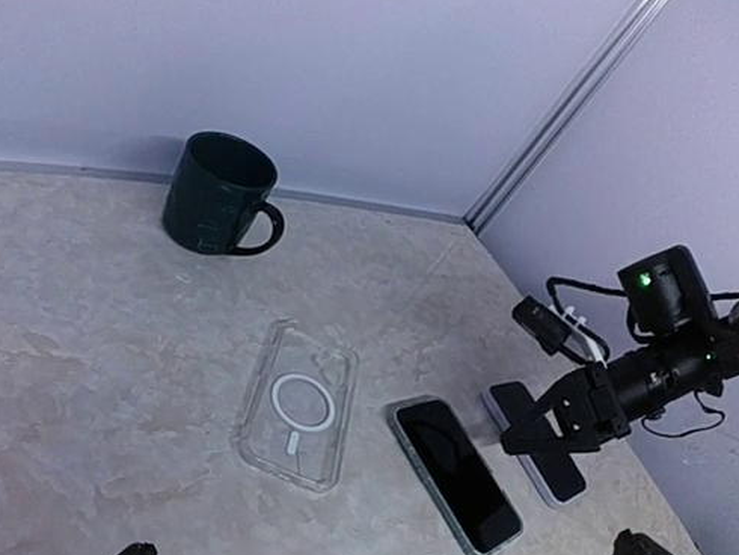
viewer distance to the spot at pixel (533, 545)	0.425 meters
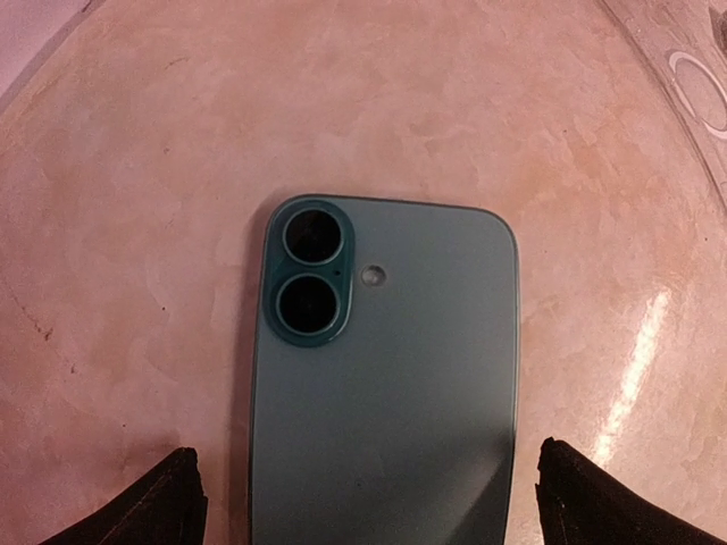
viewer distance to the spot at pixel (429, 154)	0.122 meters
